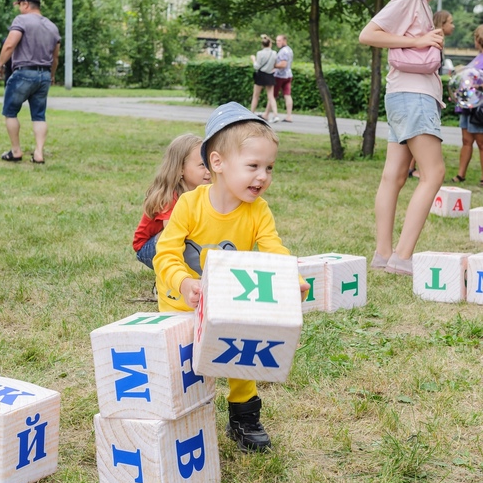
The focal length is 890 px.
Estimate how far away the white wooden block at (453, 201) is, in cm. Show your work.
Opposite edges: (432, 204), (470, 204)
Physical size ~ 33.3 cm
Size in pixels = 470 - 432 = 38 px
Depth = focal length * physical size / size in pixels = 890 * 33.3 / 38 = 779.9 cm
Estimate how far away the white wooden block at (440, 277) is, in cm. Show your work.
Opposite edges: (412, 277), (466, 277)
Physical size ~ 29.6 cm
Size in pixels = 466 - 412 = 54 px
Depth = focal length * physical size / size in pixels = 890 * 29.6 / 54 = 487.9 cm
